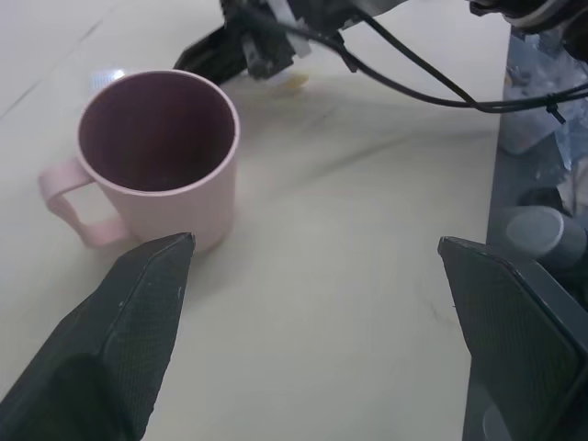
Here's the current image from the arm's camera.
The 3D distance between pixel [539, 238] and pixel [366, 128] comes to 27 centimeters.
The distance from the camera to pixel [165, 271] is 8 centimeters.
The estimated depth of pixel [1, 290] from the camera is 23 centimeters.
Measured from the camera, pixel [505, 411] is 7 centimeters away.
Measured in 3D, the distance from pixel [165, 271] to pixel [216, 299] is 17 centimeters.
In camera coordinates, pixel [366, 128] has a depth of 31 centimeters.
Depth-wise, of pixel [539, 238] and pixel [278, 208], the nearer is pixel [278, 208].
